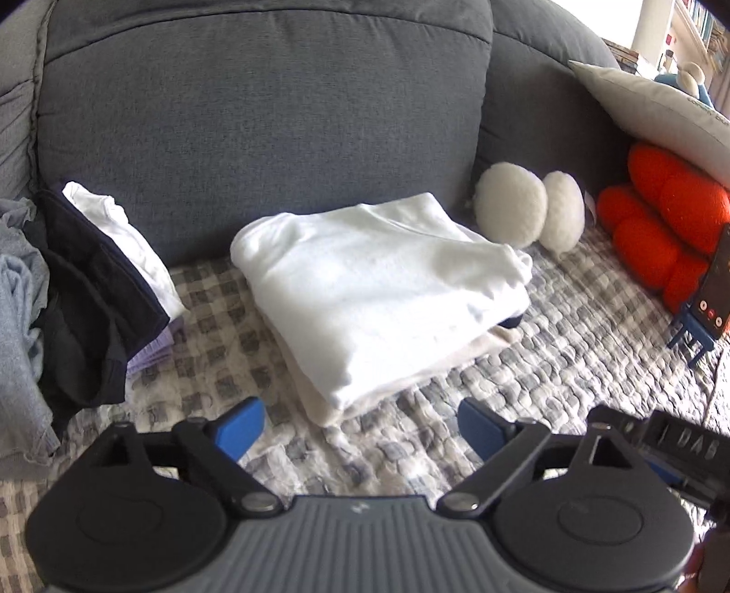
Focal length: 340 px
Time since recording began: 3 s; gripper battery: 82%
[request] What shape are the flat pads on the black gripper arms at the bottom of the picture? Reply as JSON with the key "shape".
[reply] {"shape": "round"}
[request] Work out how far pixel (573, 310) is from the camera's viewpoint. (Unit: m)
[reply] 0.370
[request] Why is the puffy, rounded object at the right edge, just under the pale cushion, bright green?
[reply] It isn't green; it's a bright red-orange.
[request] how far away is the folded white garment at (383, 293) from the white plush at (530, 209)
(Unit: m)
[reply] 0.269
[request] Is the white plush at (530, 209) located more distant from the camera compared to the folded white garment at (383, 293)? (yes/no)
[reply] Yes.
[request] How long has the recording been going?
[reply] 3 seconds
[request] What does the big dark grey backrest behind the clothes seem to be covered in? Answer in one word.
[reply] Fabric
[request] Tell me how far into the scene pixel (212, 326) sits, measured from the camera. (Unit: m)
[reply] 0.286
